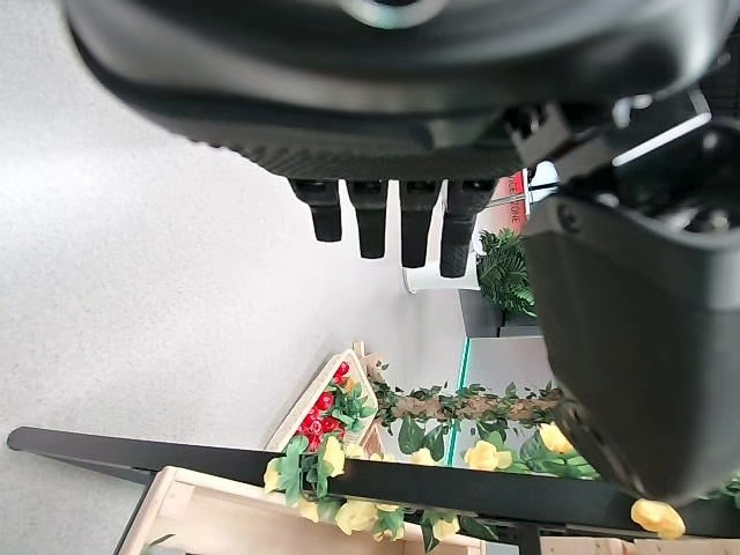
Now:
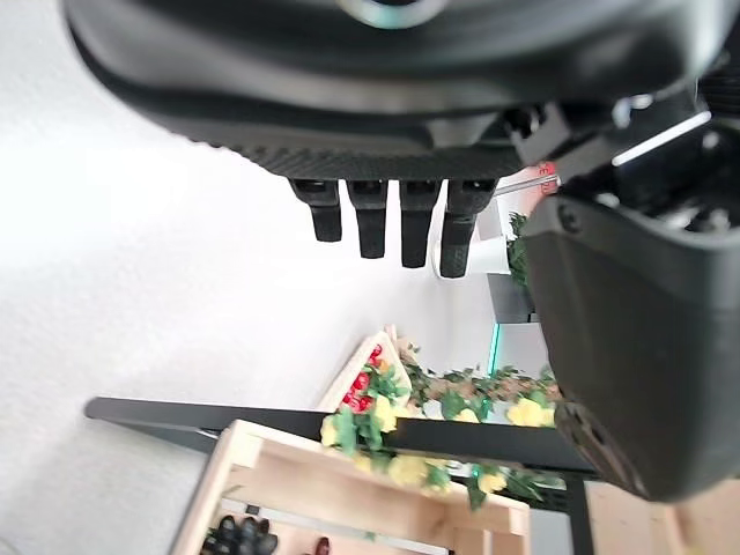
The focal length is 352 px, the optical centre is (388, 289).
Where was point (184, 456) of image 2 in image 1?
[123, 489]
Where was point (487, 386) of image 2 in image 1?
[454, 405]
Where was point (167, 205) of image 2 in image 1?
[115, 215]
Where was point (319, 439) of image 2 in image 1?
[261, 485]
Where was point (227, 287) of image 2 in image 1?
[180, 303]
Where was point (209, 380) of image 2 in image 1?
[156, 405]
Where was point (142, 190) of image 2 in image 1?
[88, 199]
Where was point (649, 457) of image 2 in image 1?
on the gripper
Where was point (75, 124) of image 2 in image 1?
[16, 128]
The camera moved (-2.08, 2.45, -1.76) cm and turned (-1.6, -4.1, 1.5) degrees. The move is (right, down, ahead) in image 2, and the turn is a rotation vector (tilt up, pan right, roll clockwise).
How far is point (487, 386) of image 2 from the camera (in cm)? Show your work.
Match in image 1: (454, 405)
Lens distortion: small
Corrected for the turn = (454, 405) rotated by (1.6, 4.1, -1.5) degrees = (483, 394)
Parallax in y = 394 - 386 = 8 px, too small to triangulate
Depth ≈ 107.0 cm
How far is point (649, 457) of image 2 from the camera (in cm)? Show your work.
Match in image 1: it moves with the camera, so can't triangulate
Depth ≈ 7.6 cm
